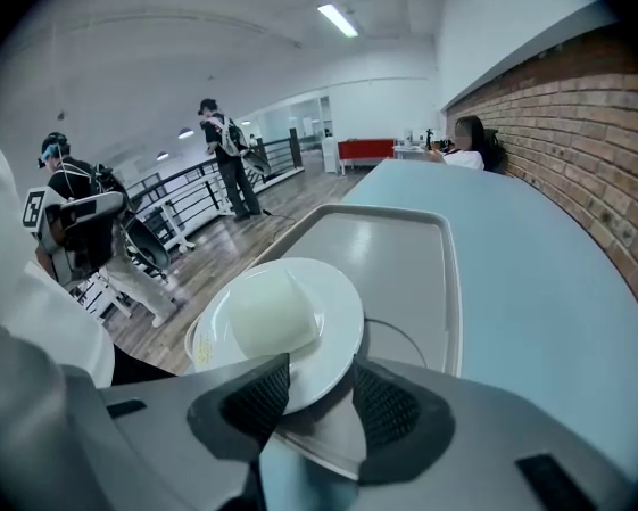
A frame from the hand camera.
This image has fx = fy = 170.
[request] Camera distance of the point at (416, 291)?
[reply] The point at (416, 291) sits about 6 inches away.
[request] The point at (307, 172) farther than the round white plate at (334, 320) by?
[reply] 167 inches behind.
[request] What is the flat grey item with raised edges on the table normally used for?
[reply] It is a tray, normally used for carrying food and dishes.
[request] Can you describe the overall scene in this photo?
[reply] A gripper with dark, textured fingertips reaches toward a plate holding a pale, whitish object, beside a tray on a light blue table. The table runs alongside a brick wall in a bright indoor room with a wooden-look floor. Two people stand near a dark railing on the left, and another person sits at the far end of the table.
